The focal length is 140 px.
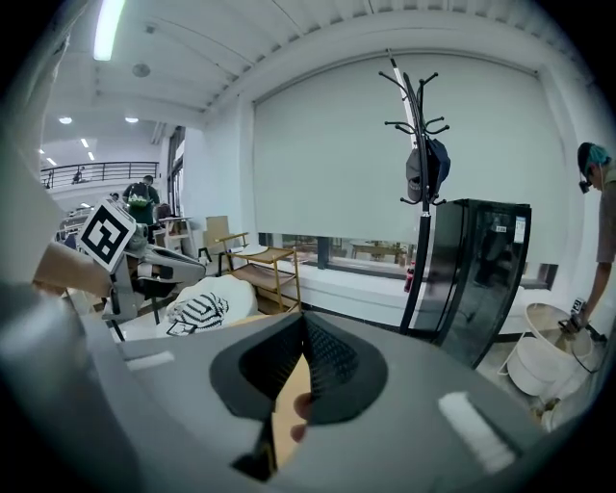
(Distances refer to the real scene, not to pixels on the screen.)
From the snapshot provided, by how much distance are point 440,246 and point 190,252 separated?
3365mm

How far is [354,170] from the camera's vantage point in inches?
43.10

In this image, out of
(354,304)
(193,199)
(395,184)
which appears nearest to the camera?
(395,184)

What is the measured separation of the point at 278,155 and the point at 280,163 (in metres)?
0.096

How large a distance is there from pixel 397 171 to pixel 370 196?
0.931 feet

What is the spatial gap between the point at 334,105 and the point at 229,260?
5.858ft

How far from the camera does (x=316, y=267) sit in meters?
1.523

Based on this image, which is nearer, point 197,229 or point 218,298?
point 218,298

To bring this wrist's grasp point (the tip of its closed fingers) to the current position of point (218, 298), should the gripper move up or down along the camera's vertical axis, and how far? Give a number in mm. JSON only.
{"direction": "down", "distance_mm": 419}

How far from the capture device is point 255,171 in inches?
65.00

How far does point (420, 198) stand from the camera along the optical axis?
0.564 metres

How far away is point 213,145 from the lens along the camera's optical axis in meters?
1.762

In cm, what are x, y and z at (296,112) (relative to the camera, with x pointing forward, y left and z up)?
(122.9, 8.8, 131.5)

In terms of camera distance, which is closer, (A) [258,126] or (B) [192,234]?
(A) [258,126]

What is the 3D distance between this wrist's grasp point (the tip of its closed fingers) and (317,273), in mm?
1305

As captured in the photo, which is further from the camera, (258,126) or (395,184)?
(258,126)

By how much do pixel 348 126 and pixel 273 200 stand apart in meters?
1.047

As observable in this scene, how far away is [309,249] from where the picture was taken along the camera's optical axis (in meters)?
1.675

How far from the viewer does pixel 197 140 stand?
203.2cm

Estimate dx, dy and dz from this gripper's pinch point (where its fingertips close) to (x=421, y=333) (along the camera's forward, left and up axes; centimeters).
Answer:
(58.6, -75.1, -55.7)

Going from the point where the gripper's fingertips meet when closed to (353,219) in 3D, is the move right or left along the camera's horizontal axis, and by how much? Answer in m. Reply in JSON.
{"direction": "right", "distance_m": 0.410}

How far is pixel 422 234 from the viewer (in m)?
0.554

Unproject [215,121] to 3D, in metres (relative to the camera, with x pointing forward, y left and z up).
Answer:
(1.681, 1.406, 1.824)

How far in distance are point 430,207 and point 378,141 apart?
25.29 inches

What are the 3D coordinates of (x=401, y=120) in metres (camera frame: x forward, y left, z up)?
(0.816, -0.745, 0.913)

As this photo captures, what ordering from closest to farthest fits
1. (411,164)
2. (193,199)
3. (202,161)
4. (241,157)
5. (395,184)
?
(411,164), (395,184), (241,157), (202,161), (193,199)

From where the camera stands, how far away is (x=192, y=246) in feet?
7.017
